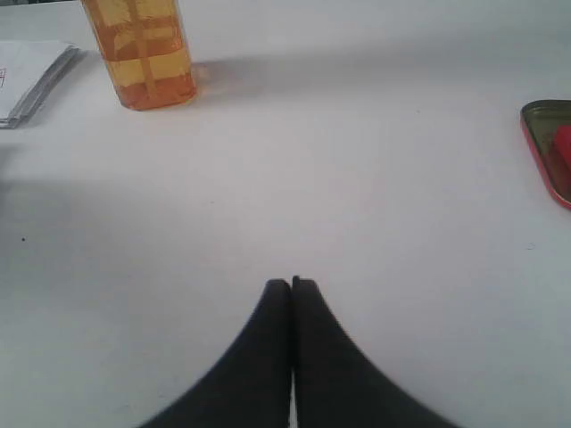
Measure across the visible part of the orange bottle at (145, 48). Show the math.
True size ~ 7.3 cm
Edge pixels: (103, 59), (185, 38)
Size in the image = sqrt((185 - 103)**2 + (59 - 38)**2) = 85 px
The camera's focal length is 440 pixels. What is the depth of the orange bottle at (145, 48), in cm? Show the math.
Depth = focal length * true size / size in the image = 440 * 7.3 / 85 = 37.8 cm
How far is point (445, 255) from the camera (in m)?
0.280
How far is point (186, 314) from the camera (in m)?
0.261
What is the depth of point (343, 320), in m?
0.252
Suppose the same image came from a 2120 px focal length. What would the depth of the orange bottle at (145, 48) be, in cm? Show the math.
Depth = focal length * true size / size in the image = 2120 * 7.3 / 85 = 182.1 cm
